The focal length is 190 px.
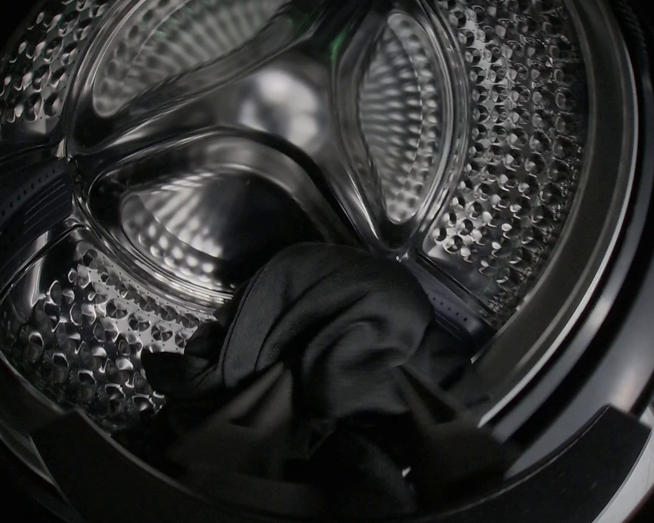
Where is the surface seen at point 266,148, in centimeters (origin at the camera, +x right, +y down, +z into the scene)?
(-5.6, -10.3, 15.9)

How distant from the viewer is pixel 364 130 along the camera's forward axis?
17.2cm

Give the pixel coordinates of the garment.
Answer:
(329, 330)

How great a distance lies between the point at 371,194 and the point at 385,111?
0.096 meters

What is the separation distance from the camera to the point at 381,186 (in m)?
0.221

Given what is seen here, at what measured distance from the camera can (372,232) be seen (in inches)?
9.80

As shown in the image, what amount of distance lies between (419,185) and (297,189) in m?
0.168

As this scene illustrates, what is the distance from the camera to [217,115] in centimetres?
12.8

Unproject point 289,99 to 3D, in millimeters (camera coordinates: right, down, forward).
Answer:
(-34, -141, 136)

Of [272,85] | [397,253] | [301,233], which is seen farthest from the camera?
[397,253]

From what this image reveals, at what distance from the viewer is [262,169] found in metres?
0.168

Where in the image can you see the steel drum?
[502,157]

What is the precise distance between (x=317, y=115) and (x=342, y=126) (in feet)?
0.085

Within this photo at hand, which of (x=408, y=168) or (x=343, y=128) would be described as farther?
(x=408, y=168)

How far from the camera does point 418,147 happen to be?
21.2 centimetres

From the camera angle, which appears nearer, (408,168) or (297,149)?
(297,149)

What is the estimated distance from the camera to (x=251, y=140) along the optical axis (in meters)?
0.150

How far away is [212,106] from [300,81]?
7.8cm

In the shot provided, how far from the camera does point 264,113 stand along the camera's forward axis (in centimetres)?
13.9
